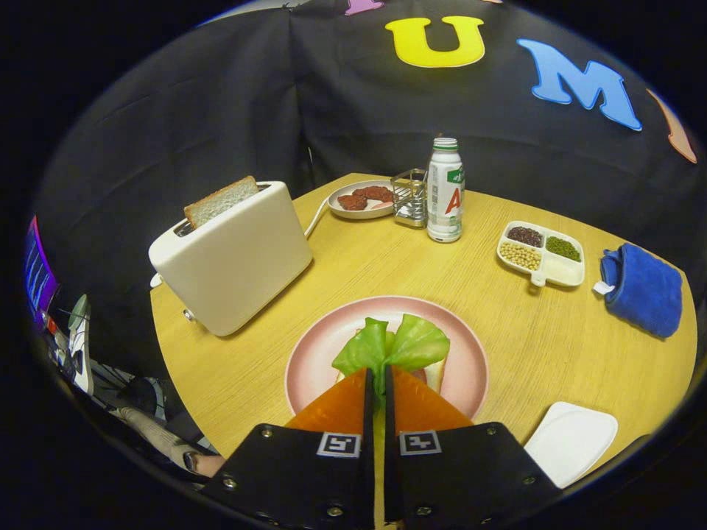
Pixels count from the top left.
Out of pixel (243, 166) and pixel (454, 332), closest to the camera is pixel (454, 332).
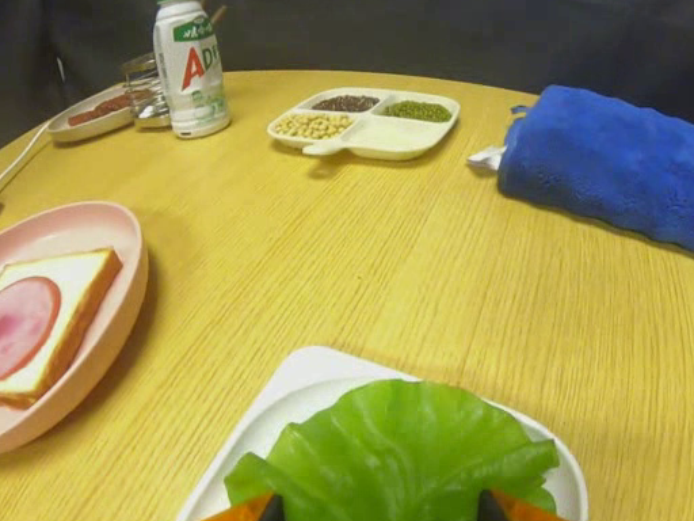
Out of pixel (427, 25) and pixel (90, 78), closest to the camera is pixel (427, 25).
